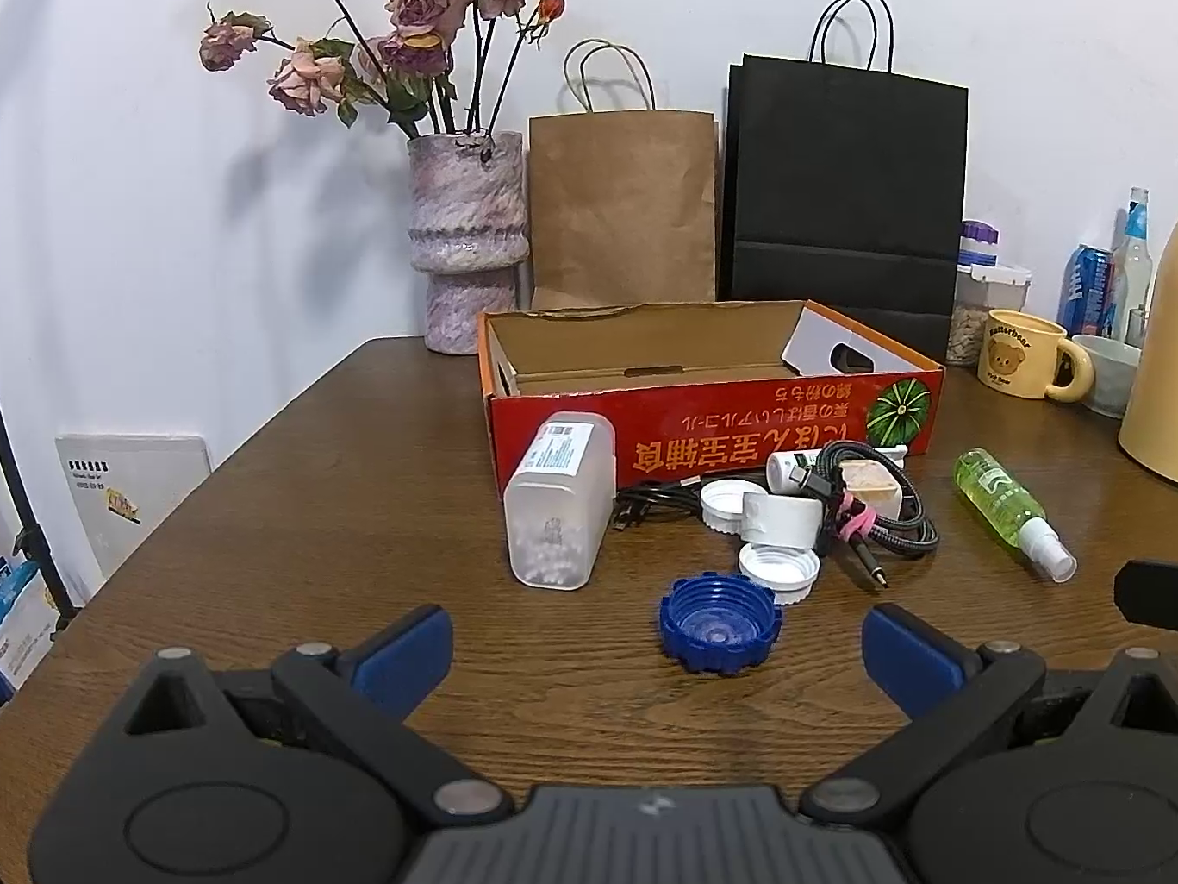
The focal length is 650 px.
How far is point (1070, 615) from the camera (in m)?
0.30
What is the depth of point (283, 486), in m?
0.40
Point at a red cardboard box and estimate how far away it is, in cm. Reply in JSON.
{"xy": [698, 386], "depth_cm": 39.6}
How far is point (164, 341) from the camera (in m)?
0.76
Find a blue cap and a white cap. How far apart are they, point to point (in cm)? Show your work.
Blue cap: at (717, 623), depth ≈ 28.1 cm
White cap: at (1038, 538), depth ≈ 33.0 cm
Difference across the image ≈ 19.9 cm
Depth difference = 33.0 - 28.1 = 4.9 cm
Straight-line distance = sqrt(difference across the image^2 + depth difference^2) = sqrt(19.9^2 + 4.9^2) = 20.5 cm
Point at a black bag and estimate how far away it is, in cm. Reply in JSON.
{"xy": [842, 211], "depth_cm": 62.1}
